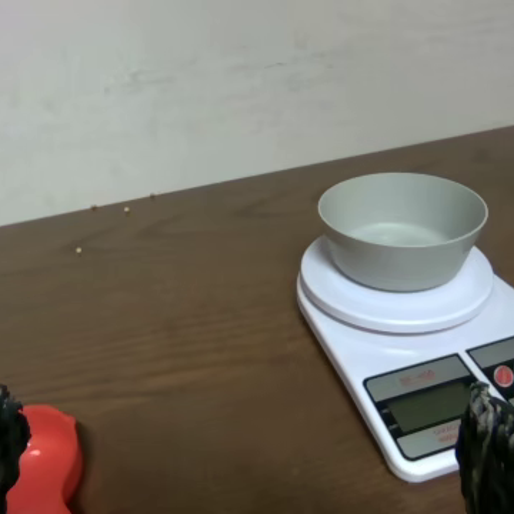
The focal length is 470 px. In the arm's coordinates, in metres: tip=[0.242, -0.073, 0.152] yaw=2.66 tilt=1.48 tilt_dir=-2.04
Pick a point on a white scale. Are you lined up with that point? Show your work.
White scale: pixel (414, 343)
Where the gripper would land, going straight down: below the picture
Error right in the picture ≈ 0.099 m
Error up in the picture ≈ 0.169 m
Picture right, in the arm's axes = (cos(yaw), sin(yaw)) = (cos(2.66), sin(2.66)) = (-0.886, 0.463)
Picture up, in the arm's axes = (-sin(yaw), cos(yaw)) = (-0.463, -0.886)
Move = error right · picture right + error up · picture up = 0.099 · (-0.886, 0.463) + 0.169 · (-0.463, -0.886) = (-0.166, -0.104) m
Target = tip + move = (0.242, -0.073) + (-0.166, -0.104) = (0.076, -0.177) m
Distance to move = √((-0.166)² + (-0.104)²) = 0.196 m
Lined up (within 0.02 m)? 0.196 ≥ 0.02, so no
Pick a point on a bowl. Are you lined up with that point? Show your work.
Bowl: pixel (404, 219)
Where the gripper would land, going straight down: below the picture
Error right in the picture ≈ 0.125 m
Error up in the picture ≈ 0.290 m
Picture right, in the arm's axes = (cos(yaw), sin(yaw)) = (cos(2.66), sin(2.66)) = (-0.886, 0.463)
Picture up, in the arm's axes = (-sin(yaw), cos(yaw)) = (-0.463, -0.886)
Move = error right · picture right + error up · picture up = 0.125 · (-0.886, 0.463) + 0.290 · (-0.463, -0.886) = (-0.245, -0.199) m
Target = tip + move = (0.242, -0.073) + (-0.245, -0.199) = (-0.003, -0.272) m
Distance to move = √((-0.245)² + (-0.199)²) = 0.316 m
Lined up (within 0.02 m)? 0.316 ≥ 0.02, so no
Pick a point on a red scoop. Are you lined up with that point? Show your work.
Red scoop: pixel (39, 494)
Where the gripper would land, going straight down: below the picture
Error right in the picture ≈ -0.121 m
Error up in the picture ≈ 0.077 m
Picture right, in the arm's axes = (cos(yaw), sin(yaw)) = (cos(2.66), sin(2.66)) = (-0.886, 0.463)
Picture up, in the arm's axes = (-sin(yaw), cos(yaw)) = (-0.463, -0.886)
Move = error right · picture right + error up · picture up = -0.121 · (-0.886, 0.463) + 0.077 · (-0.463, -0.886) = (0.072, -0.124) m
Target = tip + move = (0.242, -0.073) + (0.072, -0.124) = (0.314, -0.197) m
Distance to move = √(0.072² + (-0.124)²) = 0.143 m
Lined up (within 0.02 m)? 0.143 ≥ 0.02, so no
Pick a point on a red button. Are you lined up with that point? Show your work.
Red button: pixel (503, 376)
Where the gripper would land, going straight down: below the picture
Error right in the picture ≈ 0.144 m
Error up in the picture ≈ 0.139 m
Picture right, in the arm's axes = (cos(yaw), sin(yaw)) = (cos(2.66), sin(2.66)) = (-0.886, 0.463)
Picture up, in the arm's axes = (-sin(yaw), cos(yaw)) = (-0.463, -0.886)
Move = error right · picture right + error up · picture up = 0.144 · (-0.886, 0.463) + 0.139 · (-0.463, -0.886) = (-0.192, -0.056) m
Target = tip + move = (0.242, -0.073) + (-0.192, -0.056) = (0.050, -0.129) m
Distance to move = √((-0.192)² + (-0.056)²) = 0.200 m
Lined up (within 0.02 m)? 0.200 ≥ 0.02, so no
